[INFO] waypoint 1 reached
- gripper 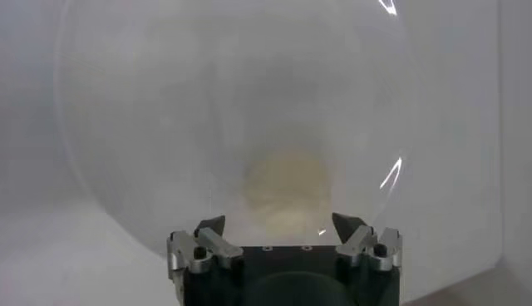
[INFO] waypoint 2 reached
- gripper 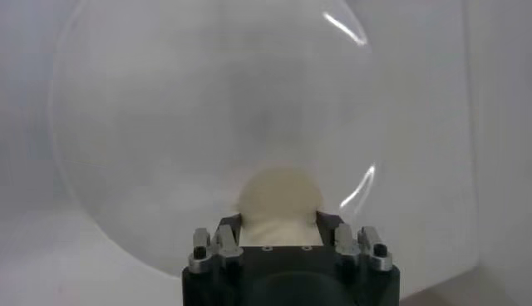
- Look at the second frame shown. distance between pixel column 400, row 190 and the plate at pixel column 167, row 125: 28.8 cm.
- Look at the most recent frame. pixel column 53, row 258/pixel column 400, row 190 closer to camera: Pixel column 53, row 258.
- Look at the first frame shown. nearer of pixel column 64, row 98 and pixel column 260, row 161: Pixel column 64, row 98.
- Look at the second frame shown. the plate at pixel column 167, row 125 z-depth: 25.4 cm.
